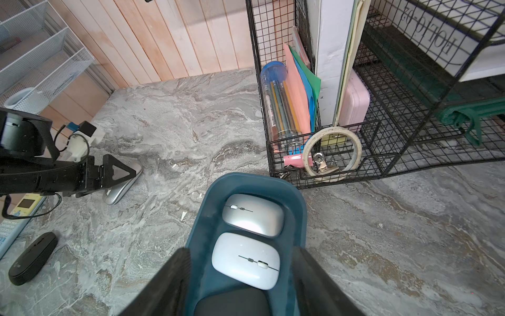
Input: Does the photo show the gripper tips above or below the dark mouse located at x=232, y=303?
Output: above
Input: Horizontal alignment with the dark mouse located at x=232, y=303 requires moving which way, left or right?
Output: left
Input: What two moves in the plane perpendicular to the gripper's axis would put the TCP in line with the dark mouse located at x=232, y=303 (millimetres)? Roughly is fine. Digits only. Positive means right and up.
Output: (-15, -198)
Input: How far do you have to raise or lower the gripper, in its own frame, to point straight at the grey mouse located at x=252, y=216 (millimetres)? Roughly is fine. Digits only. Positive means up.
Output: -132
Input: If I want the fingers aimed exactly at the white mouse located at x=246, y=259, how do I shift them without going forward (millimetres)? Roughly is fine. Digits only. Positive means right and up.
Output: (+4, -164)
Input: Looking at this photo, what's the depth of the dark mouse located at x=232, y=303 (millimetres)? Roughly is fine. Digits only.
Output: 249
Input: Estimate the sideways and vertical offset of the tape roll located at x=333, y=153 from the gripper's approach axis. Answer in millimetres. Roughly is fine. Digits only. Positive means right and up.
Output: (+177, -62)
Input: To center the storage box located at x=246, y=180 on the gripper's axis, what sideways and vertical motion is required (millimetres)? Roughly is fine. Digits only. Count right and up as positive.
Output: (+4, -87)
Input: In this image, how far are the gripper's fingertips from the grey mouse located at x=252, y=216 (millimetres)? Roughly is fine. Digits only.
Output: 211
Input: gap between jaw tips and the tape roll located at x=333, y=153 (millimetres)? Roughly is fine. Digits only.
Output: 314
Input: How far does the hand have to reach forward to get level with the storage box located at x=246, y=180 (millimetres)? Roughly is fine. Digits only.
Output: 196
